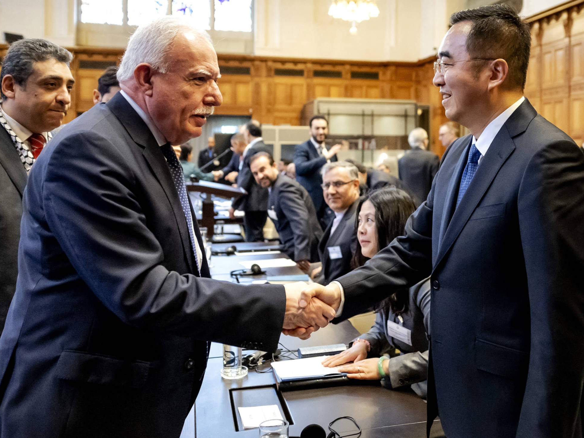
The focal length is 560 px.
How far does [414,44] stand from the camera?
13522 mm

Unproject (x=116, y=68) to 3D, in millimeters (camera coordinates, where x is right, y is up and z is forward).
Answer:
(-765, 659, 2511)

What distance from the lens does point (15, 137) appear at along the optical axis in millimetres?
2082

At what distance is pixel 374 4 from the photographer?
11204 mm

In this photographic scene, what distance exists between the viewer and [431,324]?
152cm

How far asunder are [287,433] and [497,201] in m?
0.85

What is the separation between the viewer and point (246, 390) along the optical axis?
6.55ft

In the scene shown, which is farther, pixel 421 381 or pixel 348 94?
pixel 348 94

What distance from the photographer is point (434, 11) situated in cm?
1254

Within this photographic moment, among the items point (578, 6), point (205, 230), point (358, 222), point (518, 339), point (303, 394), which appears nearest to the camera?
point (518, 339)

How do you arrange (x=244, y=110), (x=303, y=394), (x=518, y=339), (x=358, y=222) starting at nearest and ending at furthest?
(x=518, y=339), (x=303, y=394), (x=358, y=222), (x=244, y=110)

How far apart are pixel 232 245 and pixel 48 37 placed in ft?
30.9

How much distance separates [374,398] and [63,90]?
1583mm

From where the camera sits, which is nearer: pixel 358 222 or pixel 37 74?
pixel 37 74

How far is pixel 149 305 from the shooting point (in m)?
1.21

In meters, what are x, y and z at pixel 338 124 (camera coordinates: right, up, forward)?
(1.08, 2.18, 12.91)

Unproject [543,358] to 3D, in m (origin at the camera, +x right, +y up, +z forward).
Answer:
(0.55, -0.30, 1.19)

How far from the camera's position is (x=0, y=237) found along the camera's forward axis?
1.91 meters

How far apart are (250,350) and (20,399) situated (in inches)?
49.1

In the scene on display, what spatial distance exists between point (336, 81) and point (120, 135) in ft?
41.6

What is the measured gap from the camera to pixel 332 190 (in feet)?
13.5

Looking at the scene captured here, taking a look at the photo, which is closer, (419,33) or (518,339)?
(518,339)

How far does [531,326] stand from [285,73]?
41.7 ft
